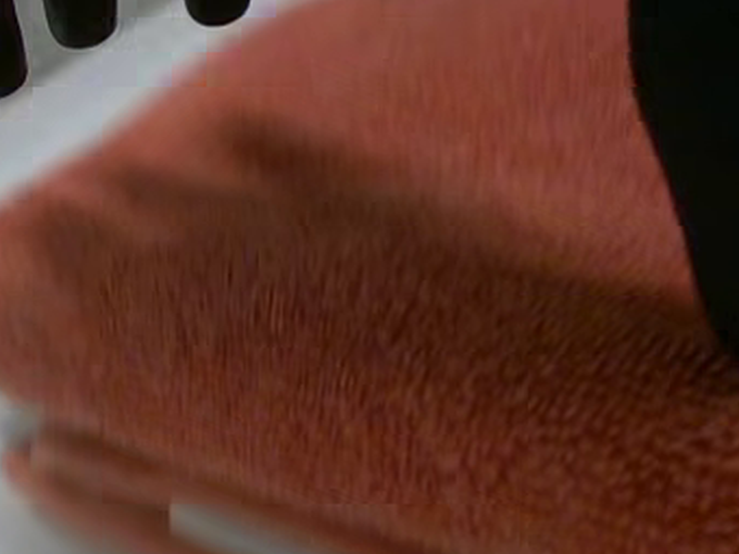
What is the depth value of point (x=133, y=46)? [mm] 647 millimetres
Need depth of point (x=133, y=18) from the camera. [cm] 71.8 centimetres
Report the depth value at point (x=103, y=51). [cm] 66.7 centimetres
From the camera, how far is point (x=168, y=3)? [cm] 72.7 centimetres
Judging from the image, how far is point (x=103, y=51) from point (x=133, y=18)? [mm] 65 millimetres
